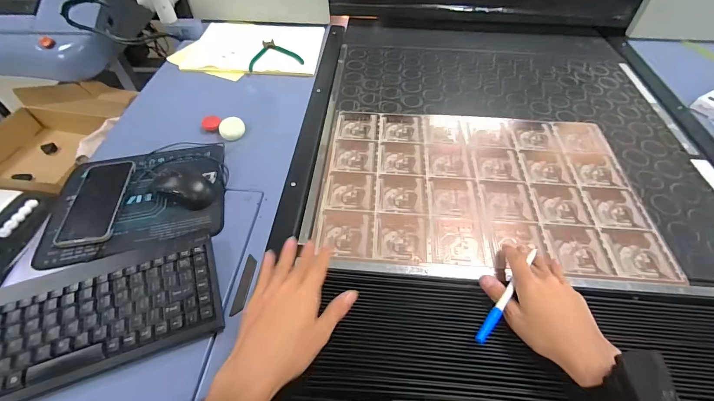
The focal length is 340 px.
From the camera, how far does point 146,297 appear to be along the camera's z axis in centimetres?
41.4

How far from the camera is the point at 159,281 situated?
427mm

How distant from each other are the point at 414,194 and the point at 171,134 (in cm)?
50.0

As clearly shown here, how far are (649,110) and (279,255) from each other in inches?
31.21

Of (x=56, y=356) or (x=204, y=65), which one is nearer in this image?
(x=56, y=356)

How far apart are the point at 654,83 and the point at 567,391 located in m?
0.753

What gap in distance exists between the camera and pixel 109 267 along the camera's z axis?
17.16 inches

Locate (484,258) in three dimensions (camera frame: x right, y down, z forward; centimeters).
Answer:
(18.2, 8.2, 48.0)

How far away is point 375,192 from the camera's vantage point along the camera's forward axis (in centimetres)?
55.6

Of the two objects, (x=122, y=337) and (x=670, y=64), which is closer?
(x=122, y=337)

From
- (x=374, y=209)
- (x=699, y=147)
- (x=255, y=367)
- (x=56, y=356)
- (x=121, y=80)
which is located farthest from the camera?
(x=121, y=80)

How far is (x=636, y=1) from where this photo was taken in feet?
2.987

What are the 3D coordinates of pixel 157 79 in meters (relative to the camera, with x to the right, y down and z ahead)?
(-0.441, -0.268, 0.746)

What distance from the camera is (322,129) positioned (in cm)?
65.8

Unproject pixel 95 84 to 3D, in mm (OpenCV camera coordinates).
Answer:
(-984, -436, 1272)

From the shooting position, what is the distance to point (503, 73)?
2.582 feet

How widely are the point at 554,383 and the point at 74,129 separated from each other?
1530 mm

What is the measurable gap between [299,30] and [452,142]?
555 millimetres

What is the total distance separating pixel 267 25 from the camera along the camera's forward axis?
91.2cm

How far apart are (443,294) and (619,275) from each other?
9.88 inches

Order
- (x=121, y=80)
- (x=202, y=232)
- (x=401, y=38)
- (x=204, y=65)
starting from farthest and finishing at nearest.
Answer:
1. (x=121, y=80)
2. (x=401, y=38)
3. (x=204, y=65)
4. (x=202, y=232)

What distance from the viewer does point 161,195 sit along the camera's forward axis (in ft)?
1.772

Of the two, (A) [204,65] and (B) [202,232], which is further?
(A) [204,65]
